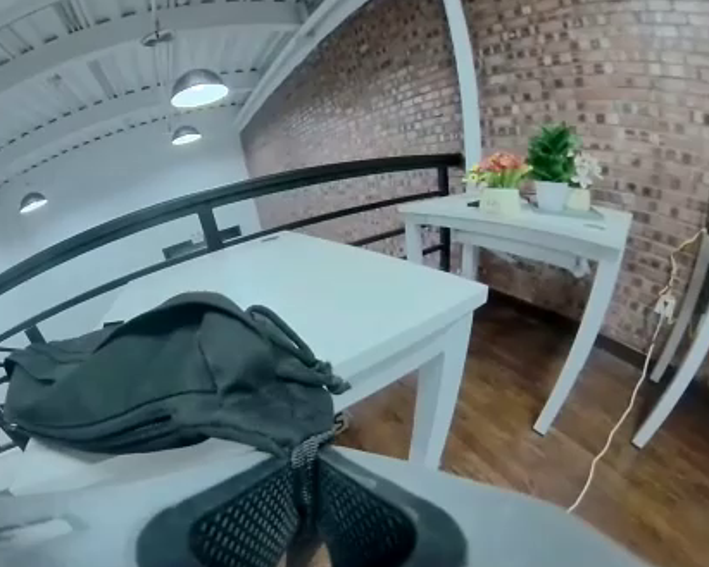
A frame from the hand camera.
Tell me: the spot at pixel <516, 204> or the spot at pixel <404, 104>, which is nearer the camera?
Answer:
The spot at pixel <516, 204>
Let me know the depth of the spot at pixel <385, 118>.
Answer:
208.6cm
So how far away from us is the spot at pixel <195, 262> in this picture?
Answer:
75.6cm
